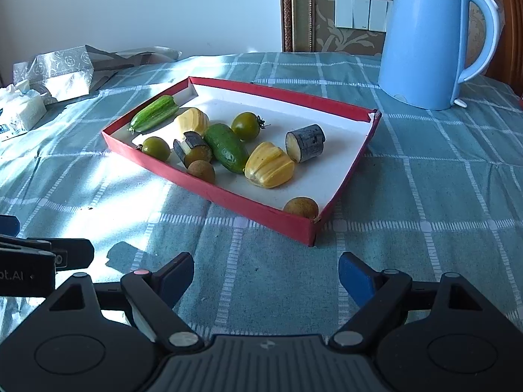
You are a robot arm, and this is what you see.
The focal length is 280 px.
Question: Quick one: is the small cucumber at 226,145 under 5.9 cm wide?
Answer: yes

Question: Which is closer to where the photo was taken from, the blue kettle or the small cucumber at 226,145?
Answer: the small cucumber

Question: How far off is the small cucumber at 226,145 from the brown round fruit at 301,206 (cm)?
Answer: 11.0 cm

